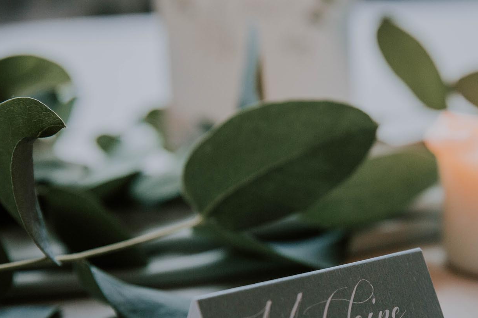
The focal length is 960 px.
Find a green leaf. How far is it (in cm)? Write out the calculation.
Position in the image: (275, 161)
Endpoints: (184, 195), (373, 122)
Span in pixels = √((373 − 184)² + (195 − 122)²) = 203 px
Physical span ≈ 8.2 cm
Depth = focal length × physical span / span in pixels = 960 × 8.2 / 203 = 38.8 cm
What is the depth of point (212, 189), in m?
0.39
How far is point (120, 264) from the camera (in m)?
0.44
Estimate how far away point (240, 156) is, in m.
0.39
